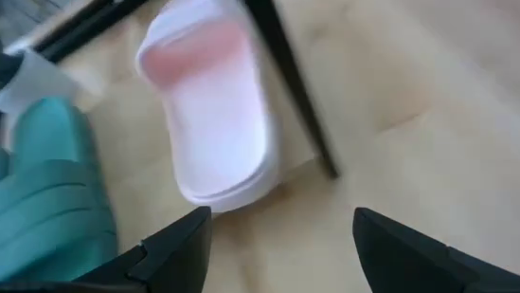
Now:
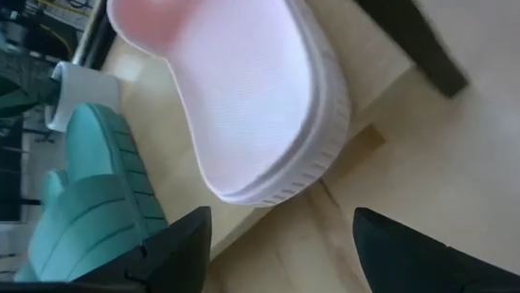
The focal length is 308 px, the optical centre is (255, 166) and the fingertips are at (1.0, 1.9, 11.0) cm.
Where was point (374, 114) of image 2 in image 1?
[290, 177]
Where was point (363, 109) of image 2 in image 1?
[285, 171]
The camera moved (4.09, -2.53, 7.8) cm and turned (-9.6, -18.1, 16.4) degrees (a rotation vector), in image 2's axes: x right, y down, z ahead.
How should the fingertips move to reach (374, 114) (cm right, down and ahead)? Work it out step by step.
Same point in image 1: (290, 177)
Lens distortion: small
With the camera's turn undone = (290, 177) rotated by (9.6, 18.1, -16.4) degrees = (390, 98)
Parallax in x = 390 − 374 = 16 px
Pixels from centre = 390 − 255 = 135 px
Depth = (focal length × move right − pixels from centre × move ahead) ÷ parallax = (308 × 4.09 − 135 × 7.8) ÷ 16 = (1259.72 − 1053) ÷ 16 = 206.72 ÷ 16 = 12.9 cm
Right of the camera = (x − centre x) × depth ÷ focal length = (374 − 255) × 12.9 ÷ 308 = 5.0 cm
Down from the camera = (y − centre y) × depth ÷ focal length = (114 − 166) × 12.9 ÷ 308 = -2.2 cm
From the fingertips = (right, down, depth) − fingertips = (5.0, -2.2, 12.9) − (1.0, 1.9, 11.0) = (4.0, -4.1, 1.9) cm
Is that point where the fingertips would close? no
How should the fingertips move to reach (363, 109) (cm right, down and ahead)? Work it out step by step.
Same point in image 1: (285, 171)
Lens distortion: small
With the camera's turn undone = (285, 171) rotated by (9.6, 18.1, -16.4) degrees = (382, 93)
Parallax in x = 382 − 363 = 19 px
Pixels from centre = 382 − 255 = 127 px
Depth = (focal length × move right − pixels from centre × move ahead) ÷ parallax = (308 × 4.09 − 127 × 7.8) ÷ 19 = (1259.72 − 990.6) ÷ 19 = 269.12 ÷ 19 = 14.2 cm
Right of the camera = (x − centre x) × depth ÷ focal length = (363 − 255) × 14.2 ÷ 308 = 5.0 cm
Down from the camera = (y − centre y) × depth ÷ focal length = (109 − 166) × 14.2 ÷ 308 = -2.6 cm
From the fingertips = (right, down, depth) − fingertips = (5.0, -2.6, 14.2) − (1.0, 1.9, 11.0) = (4.0, -4.5, 3.2) cm
Is that point where the fingertips would close? no
